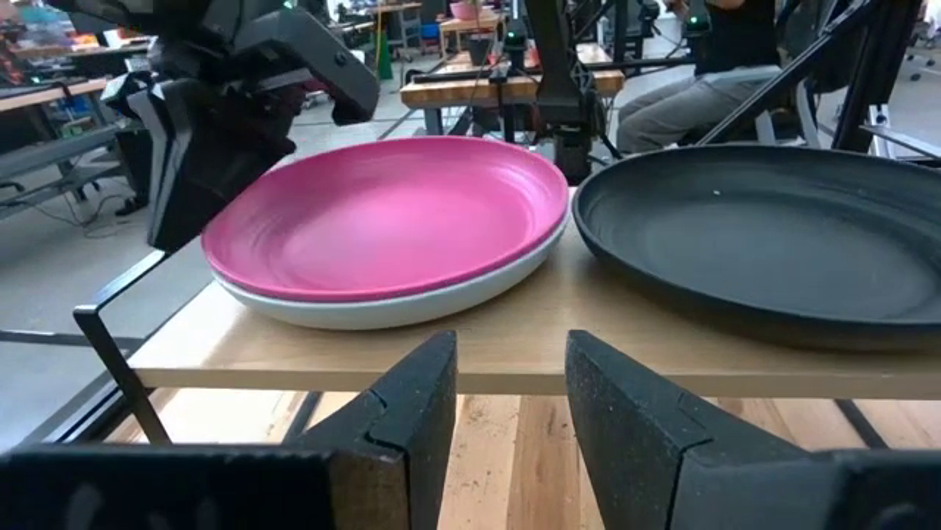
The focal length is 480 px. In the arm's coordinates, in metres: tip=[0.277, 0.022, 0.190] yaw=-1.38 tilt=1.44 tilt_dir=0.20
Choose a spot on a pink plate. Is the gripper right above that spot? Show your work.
Pink plate: at (390, 218)
Going straight down, the gripper lands at: (528, 511)
Gap right in the picture ≈ -0.066 m
Gap up in the picture ≈ 0.194 m
Picture right, in the arm's axes = (cos(yaw), sin(yaw)) = (cos(-1.38), sin(-1.38)) = (0.190, -0.982)
Picture up, in the arm's axes = (-sin(yaw), cos(yaw)) = (0.982, 0.190)
Move = gap right × picture right + gap up × picture up = -0.066 × (0.190, -0.982) + 0.194 × (0.982, 0.190) = (0.178, 0.102) m
New position = tip + move = (0.277, 0.022) + (0.178, 0.102) = (0.455, 0.124) m
Distance to move = √(0.178² + 0.102²) = 0.205 m
Lined up (within 0.02 m)? 0.205 ≥ 0.02, so no
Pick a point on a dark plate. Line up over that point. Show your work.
Dark plate: at (775, 237)
Going straight down, the gripper lands at: (528, 511)
Gap right in the picture ≈ 0.154 m
Gap up in the picture ≈ 0.155 m
Picture right, in the arm's axes = (cos(yaw), sin(yaw)) = (cos(-1.38), sin(-1.38)) = (0.190, -0.982)
Picture up, in the arm's axes = (-sin(yaw), cos(yaw)) = (0.982, 0.190)
Move = gap right × picture right + gap up × picture up = 0.154 × (0.190, -0.982) + 0.155 × (0.982, 0.190) = (0.181, -0.122) m
New position = tip + move = (0.277, 0.022) + (0.181, -0.122) = (0.458, -0.100) m
Distance to move = √(0.181² + (-0.122)²) = 0.218 m
Lined up to begin with (within 0.02 m)? 0.218 ≥ 0.02, so no
